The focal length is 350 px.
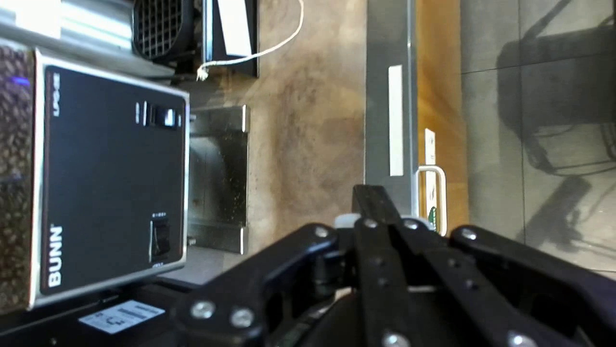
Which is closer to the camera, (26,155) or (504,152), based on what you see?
(26,155)

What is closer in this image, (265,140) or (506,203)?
(265,140)

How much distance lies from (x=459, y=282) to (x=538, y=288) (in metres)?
0.03

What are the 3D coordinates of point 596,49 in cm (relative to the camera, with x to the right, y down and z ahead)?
(80.8, -34.8, 99.2)

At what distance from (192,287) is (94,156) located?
31.0 centimetres

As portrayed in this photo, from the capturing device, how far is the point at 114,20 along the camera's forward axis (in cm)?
48.8

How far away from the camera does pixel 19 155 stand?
0.27 meters

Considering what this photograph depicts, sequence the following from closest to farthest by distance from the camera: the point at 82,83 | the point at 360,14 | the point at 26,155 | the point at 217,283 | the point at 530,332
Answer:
the point at 530,332 < the point at 217,283 < the point at 26,155 < the point at 82,83 < the point at 360,14

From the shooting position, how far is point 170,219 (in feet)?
1.28

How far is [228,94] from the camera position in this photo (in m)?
0.53

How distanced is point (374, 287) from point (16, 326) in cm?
52.7

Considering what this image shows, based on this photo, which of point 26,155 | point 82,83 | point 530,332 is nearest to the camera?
point 530,332

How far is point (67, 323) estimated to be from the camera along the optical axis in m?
0.44

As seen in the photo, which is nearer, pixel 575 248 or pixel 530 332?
pixel 530 332

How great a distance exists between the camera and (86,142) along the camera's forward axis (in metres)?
0.31

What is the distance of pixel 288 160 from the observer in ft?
1.58

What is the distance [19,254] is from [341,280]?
0.28m

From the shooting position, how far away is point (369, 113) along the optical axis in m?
0.42

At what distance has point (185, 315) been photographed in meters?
0.08

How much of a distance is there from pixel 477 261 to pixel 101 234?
1.061 feet

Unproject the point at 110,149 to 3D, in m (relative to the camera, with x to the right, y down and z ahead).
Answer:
(-0.185, -0.023, 0.331)

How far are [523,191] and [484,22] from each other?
547 millimetres

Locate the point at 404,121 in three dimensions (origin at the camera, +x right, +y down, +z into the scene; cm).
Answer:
(11.1, -6.0, 40.5)
